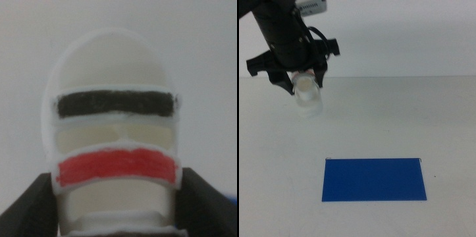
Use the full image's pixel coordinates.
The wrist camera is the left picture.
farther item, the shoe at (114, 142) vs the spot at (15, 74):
the spot at (15, 74)
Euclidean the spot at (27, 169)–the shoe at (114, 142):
19.6 cm
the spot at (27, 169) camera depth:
27.1 cm
